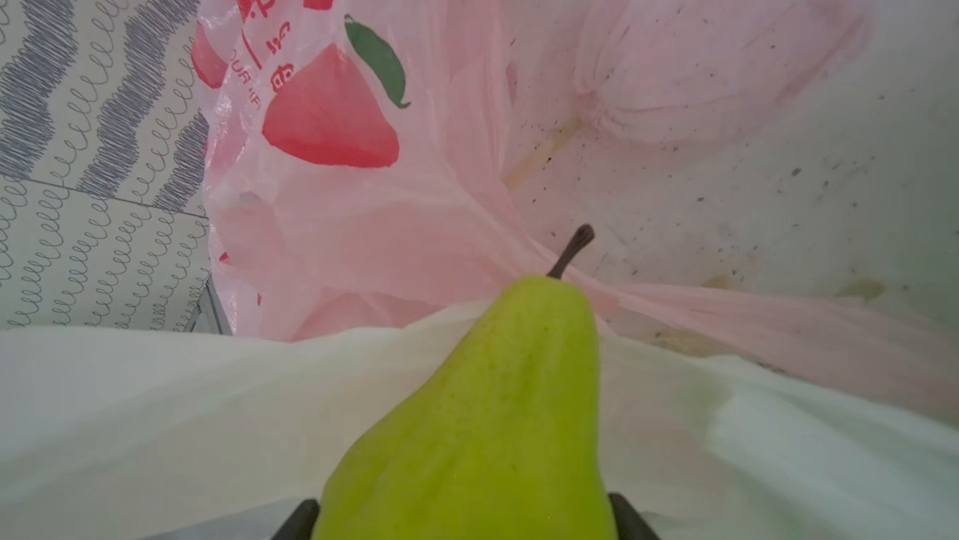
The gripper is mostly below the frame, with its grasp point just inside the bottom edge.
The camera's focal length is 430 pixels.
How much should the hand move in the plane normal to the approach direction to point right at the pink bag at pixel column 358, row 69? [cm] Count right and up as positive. [-3.9, 8.2]
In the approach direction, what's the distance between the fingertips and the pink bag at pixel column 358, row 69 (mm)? 115
